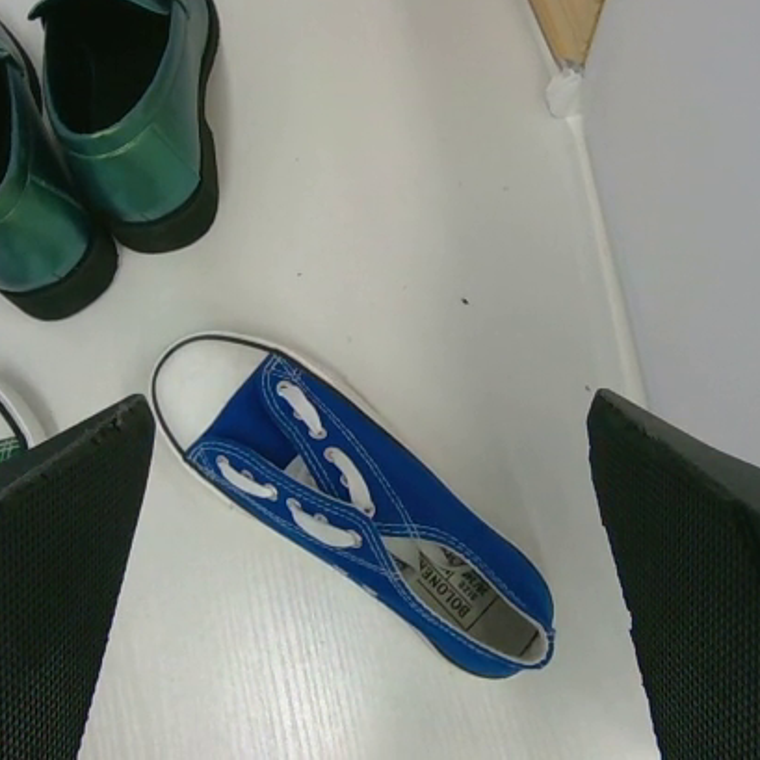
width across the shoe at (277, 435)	7.0 cm
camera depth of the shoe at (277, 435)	37.9 cm
